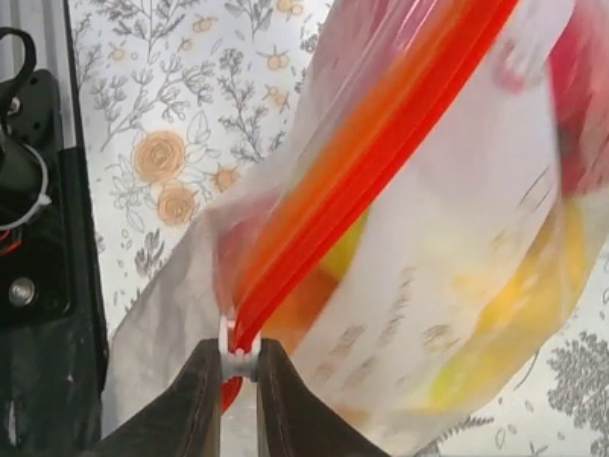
depth reading for the spot at <296, 447>	3 inches
depth reading for the spot at <477, 37>	4 inches
depth reading for the spot at <324, 413>	4 inches
depth reading for the spot at <79, 324>	15 inches
depth reading for the spot at <69, 334>	15 inches
